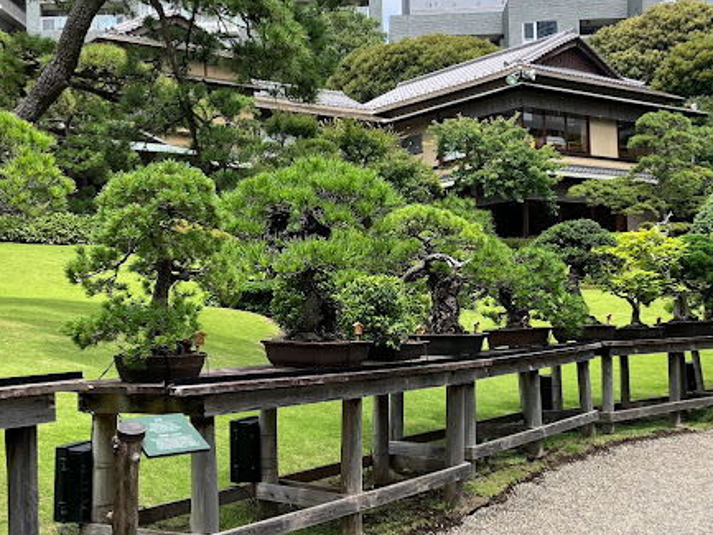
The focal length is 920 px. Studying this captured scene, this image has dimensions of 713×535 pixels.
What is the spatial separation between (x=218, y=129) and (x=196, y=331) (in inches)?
279

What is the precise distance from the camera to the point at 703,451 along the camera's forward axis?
10.9 meters

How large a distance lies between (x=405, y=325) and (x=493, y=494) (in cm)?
205

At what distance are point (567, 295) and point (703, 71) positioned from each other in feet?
112

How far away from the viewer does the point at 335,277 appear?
22.4 feet

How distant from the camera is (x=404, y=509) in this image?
7.91 metres

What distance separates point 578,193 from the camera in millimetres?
27048

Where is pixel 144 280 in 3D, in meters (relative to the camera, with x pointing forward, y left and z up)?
(6.03, 1.40, -0.09)

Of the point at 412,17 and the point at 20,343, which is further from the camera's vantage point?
the point at 412,17

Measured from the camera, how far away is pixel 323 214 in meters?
7.09

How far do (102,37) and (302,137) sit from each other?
36.5 ft

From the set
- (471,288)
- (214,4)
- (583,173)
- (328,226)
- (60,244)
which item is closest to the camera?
(328,226)

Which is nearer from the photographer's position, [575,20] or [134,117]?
[134,117]

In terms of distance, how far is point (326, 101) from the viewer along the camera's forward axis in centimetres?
3380

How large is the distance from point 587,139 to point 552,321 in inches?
885

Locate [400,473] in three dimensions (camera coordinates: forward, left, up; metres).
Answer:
(9.14, -0.45, -2.07)

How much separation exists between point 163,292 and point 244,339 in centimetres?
916

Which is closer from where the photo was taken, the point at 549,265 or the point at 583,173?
the point at 549,265

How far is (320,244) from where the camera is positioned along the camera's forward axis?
6.65 m

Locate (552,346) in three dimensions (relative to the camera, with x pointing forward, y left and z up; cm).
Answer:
(1069, -230, -93)

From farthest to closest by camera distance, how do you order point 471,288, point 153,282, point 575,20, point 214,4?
point 575,20 > point 214,4 > point 471,288 > point 153,282

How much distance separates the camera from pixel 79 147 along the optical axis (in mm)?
13092

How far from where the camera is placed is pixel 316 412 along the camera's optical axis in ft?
36.1
